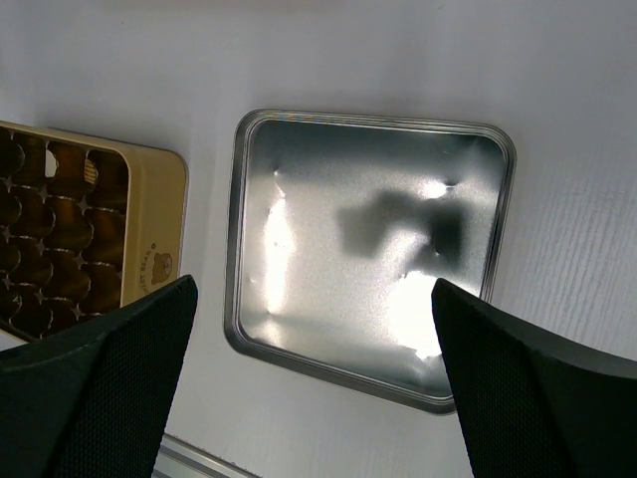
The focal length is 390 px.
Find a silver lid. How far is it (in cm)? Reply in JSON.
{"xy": [368, 249], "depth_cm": 26.6}
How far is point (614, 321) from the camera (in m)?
0.219
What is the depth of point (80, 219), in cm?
30.0
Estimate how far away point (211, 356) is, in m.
0.330
